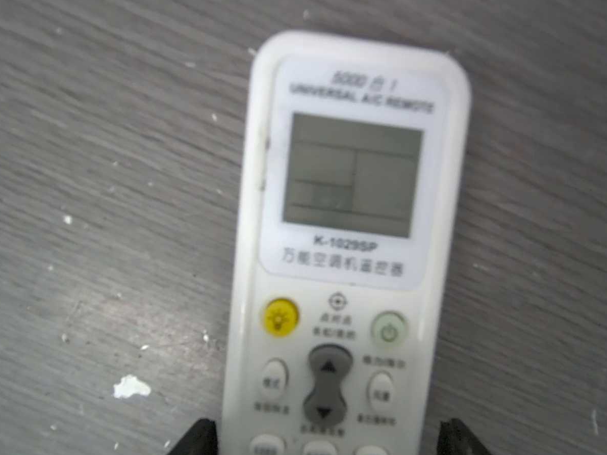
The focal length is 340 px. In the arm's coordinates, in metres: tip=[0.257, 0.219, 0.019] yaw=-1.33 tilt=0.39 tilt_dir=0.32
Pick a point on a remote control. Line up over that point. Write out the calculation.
Remote control: pixel (356, 169)
Where the gripper would land: (325, 436)
Gap right in the picture ≈ 0.007 m
Gap up in the picture ≈ 0.066 m
Picture right, in the arm's axes = (cos(yaw), sin(yaw)) = (cos(-1.33), sin(-1.33)) = (0.238, -0.971)
Picture up, in the arm's axes = (-sin(yaw), cos(yaw)) = (0.971, 0.238)
Move = gap right * picture right + gap up * picture up = 0.007 * (0.238, -0.971) + 0.066 * (0.971, 0.238) = (0.066, 0.009) m
New position = tip + move = (0.257, 0.219) + (0.066, 0.009) = (0.323, 0.228) m
Distance to move = sqrt(0.066^2 + 0.009^2) = 0.067 m
Lined up to begin with (within 0.02 m)? 0.067 >= 0.02, so no
